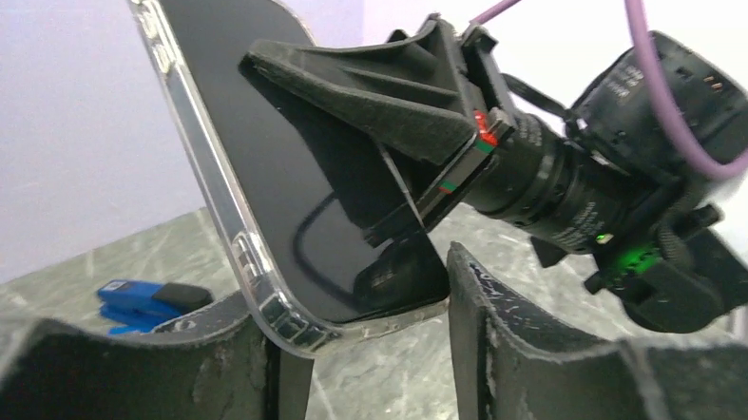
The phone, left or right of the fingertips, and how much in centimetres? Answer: 0.8 cm left
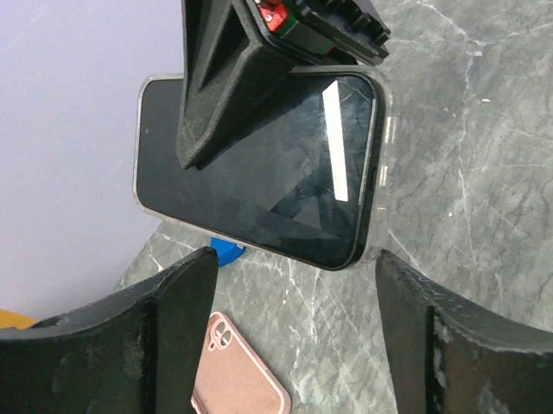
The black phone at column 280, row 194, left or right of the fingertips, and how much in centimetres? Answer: 0.6 cm left
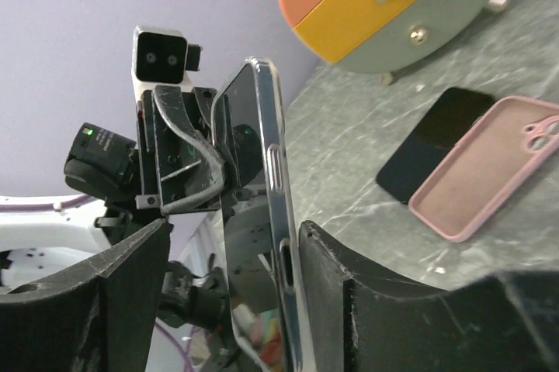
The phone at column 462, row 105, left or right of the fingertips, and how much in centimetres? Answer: 25.0 cm right
